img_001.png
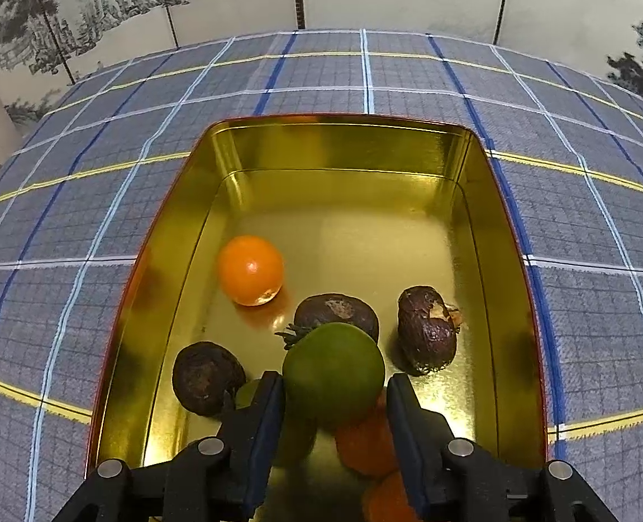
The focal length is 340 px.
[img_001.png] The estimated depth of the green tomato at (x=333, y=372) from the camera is 0.101 m.
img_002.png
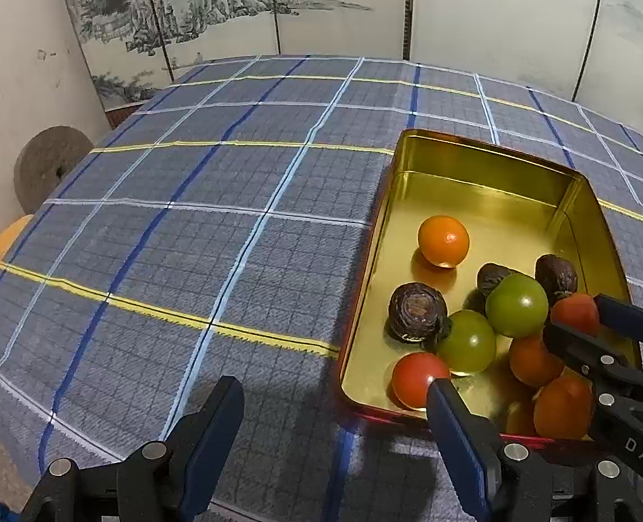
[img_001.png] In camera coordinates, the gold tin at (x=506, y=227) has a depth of 0.152 m.
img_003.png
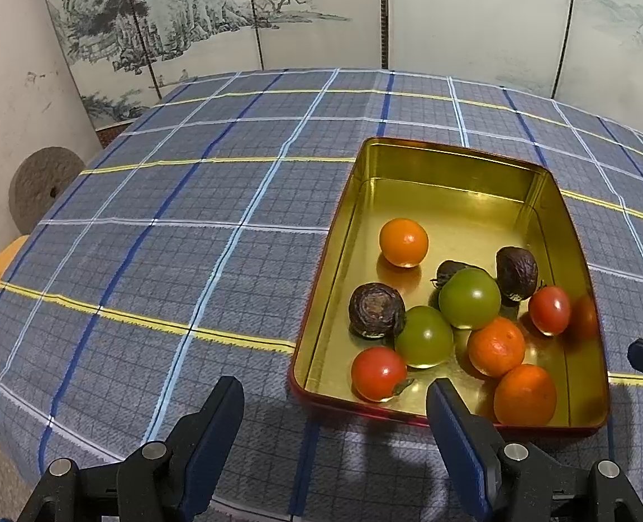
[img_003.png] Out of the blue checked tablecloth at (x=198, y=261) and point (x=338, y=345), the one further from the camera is the blue checked tablecloth at (x=198, y=261).
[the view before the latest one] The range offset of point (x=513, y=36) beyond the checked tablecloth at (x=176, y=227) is 0.363 m.
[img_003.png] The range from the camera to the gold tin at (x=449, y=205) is 0.295 m.
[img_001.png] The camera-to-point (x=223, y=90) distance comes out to 0.344 m.
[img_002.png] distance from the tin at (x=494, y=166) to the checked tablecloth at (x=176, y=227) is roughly 0.286 m
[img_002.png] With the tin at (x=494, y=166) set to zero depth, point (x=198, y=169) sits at 0.069 m.
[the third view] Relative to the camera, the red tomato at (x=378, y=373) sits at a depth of 0.176 m.
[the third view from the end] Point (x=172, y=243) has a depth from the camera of 0.177 m.
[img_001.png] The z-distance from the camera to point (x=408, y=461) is 0.074 m.
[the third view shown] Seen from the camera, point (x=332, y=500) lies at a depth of 0.153 m.
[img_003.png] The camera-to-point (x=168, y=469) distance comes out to 0.065 m.
